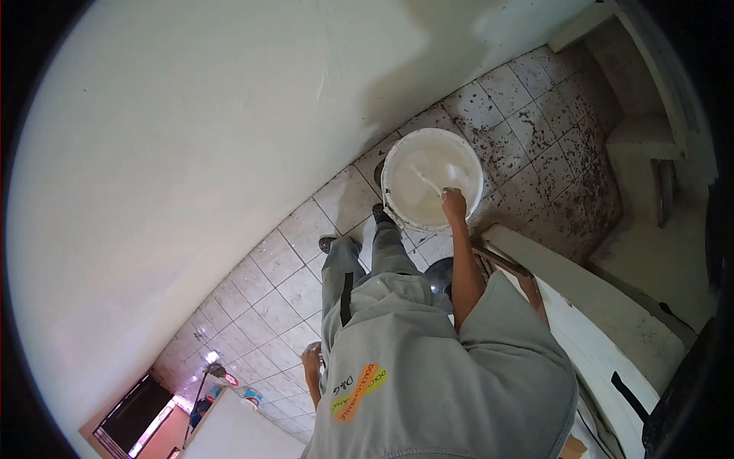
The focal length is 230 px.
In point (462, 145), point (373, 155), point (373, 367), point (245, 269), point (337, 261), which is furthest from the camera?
point (245, 269)

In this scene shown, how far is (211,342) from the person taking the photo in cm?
182.2

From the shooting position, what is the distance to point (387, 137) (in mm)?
1188

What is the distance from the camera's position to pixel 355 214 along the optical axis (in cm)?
130.0

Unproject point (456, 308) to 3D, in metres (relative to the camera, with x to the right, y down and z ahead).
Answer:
(0.171, 0.133, 0.410)

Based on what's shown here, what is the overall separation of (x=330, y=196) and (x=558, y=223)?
1491 millimetres

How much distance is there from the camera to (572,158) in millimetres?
1016

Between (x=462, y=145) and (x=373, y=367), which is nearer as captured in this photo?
(x=373, y=367)

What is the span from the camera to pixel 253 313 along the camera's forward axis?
1.615 meters

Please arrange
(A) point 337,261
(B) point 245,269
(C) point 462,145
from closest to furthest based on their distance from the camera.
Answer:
(C) point 462,145
(A) point 337,261
(B) point 245,269

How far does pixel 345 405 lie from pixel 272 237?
1.336 metres

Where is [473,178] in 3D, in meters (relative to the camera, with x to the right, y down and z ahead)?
(0.316, -0.177, 0.629)

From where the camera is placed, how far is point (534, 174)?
1140mm

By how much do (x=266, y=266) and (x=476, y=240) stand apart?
135.5 centimetres

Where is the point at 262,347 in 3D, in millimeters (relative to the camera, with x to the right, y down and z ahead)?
(-896, 933, 1703)

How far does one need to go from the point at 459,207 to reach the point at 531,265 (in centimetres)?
49.4

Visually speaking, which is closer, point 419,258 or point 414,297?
point 414,297

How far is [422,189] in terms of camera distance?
75.7 cm

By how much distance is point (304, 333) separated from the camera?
5.223 ft

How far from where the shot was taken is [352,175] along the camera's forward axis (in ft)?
4.143

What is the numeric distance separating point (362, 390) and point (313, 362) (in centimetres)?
38.1

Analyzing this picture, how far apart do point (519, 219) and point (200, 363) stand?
3586mm

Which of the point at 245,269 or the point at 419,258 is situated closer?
the point at 419,258
